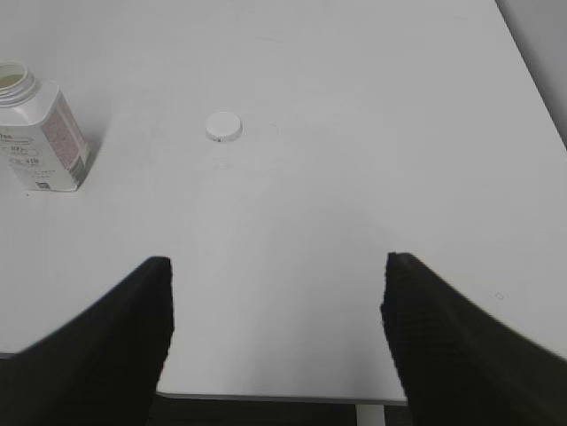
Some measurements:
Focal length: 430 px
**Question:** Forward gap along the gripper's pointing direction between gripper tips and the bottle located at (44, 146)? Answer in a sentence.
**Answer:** In the gripper's forward direction, the gap from the tips to the bottle located at (44, 146) measures 26.1cm.

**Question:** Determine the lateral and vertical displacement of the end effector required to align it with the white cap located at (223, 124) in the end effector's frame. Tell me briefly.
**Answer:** You'd move 5.6cm left and 5.1cm down.

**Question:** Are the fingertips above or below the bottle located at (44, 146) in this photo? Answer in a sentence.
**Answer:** The fingertips appear below the bottle located at (44, 146) in the photo.

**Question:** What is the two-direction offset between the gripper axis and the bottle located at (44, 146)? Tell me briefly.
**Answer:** Shift 19.5cm left and 4.2cm down.

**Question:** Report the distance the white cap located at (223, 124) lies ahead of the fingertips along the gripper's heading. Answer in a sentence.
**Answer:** In the pointing direction, the distance still to close between the jaws and the white cap located at (223, 124) is 36.6cm.

